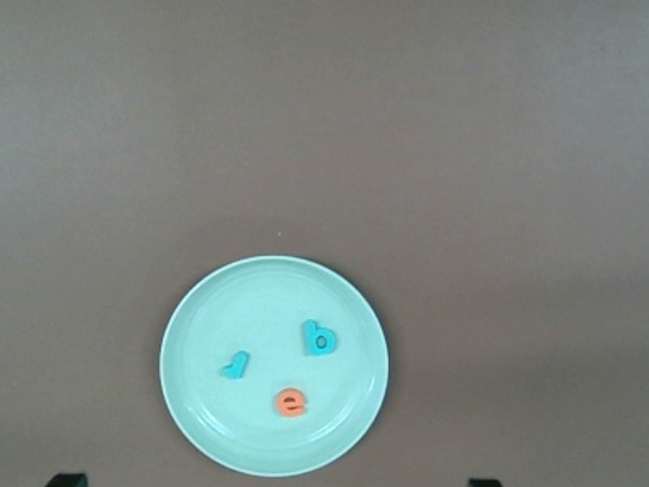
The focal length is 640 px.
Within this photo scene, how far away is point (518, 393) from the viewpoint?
590 millimetres

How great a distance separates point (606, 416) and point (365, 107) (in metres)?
0.363

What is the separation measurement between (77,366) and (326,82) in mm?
336

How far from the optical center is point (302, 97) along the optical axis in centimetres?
55.7

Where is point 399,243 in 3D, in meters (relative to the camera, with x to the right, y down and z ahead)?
(0.066, 0.000, 0.573)

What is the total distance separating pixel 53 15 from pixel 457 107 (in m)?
0.352

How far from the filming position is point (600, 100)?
0.566 m

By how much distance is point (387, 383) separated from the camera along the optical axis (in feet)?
1.917

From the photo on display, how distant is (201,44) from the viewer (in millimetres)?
549

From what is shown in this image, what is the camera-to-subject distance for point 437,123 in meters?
0.563

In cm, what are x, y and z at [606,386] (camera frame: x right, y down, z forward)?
(26.3, 13.3, 59.2)

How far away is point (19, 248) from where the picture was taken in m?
0.563

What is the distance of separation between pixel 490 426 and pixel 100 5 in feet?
1.664

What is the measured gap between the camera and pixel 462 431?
1.945 feet

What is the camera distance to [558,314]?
0.584 meters

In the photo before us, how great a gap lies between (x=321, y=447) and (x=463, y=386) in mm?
142

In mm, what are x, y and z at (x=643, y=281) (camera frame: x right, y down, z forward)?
(292, 35, 584)

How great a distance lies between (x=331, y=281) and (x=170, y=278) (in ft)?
0.470

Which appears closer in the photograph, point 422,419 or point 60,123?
point 60,123
